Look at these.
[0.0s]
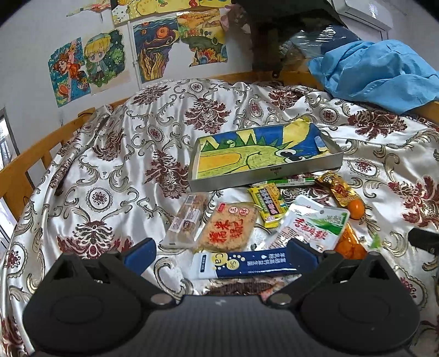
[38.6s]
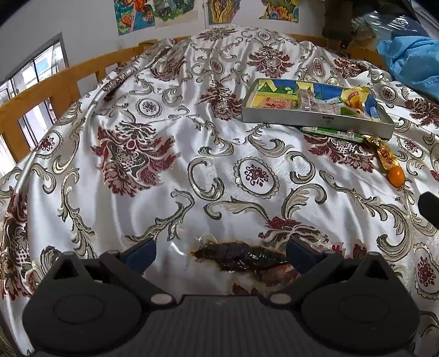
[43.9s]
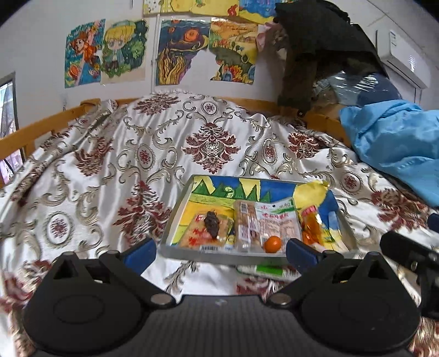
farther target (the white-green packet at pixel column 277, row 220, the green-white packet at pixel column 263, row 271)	the white-green packet
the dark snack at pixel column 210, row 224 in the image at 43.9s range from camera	38 cm
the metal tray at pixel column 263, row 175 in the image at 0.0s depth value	42 cm
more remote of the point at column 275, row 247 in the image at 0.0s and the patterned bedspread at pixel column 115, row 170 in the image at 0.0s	the patterned bedspread at pixel column 115, row 170 in the image at 0.0s
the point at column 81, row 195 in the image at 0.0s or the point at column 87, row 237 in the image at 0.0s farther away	the point at column 81, row 195 in the image at 0.0s
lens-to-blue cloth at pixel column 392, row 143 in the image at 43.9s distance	39 cm
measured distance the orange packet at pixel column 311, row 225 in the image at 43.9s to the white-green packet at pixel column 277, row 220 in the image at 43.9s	9 cm
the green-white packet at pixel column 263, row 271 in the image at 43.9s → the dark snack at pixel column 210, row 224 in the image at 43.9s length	13 cm
